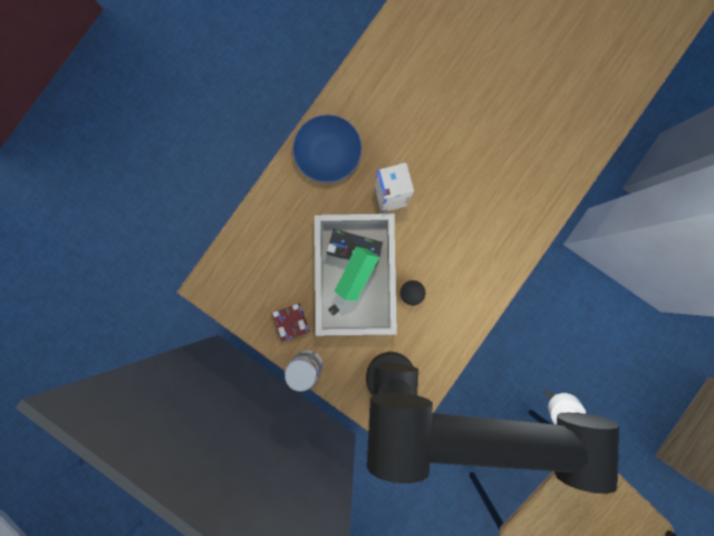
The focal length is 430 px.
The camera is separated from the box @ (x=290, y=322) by 112 cm.
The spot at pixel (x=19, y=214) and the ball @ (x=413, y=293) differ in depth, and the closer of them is the ball @ (x=413, y=293).
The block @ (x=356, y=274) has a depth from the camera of 103 cm.
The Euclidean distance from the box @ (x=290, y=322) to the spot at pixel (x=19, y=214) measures 168 cm.
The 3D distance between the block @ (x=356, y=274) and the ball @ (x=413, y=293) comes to 16 cm.
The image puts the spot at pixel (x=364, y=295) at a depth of 114 cm.
